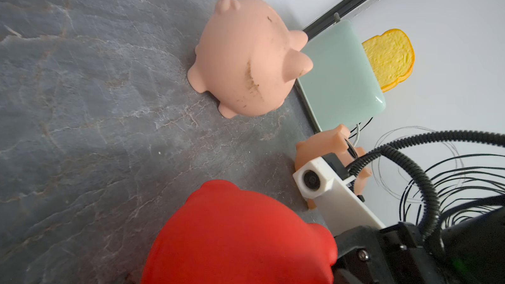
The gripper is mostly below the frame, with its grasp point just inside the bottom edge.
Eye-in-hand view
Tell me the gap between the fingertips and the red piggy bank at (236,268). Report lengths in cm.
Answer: I estimate 1.5 centimetres.
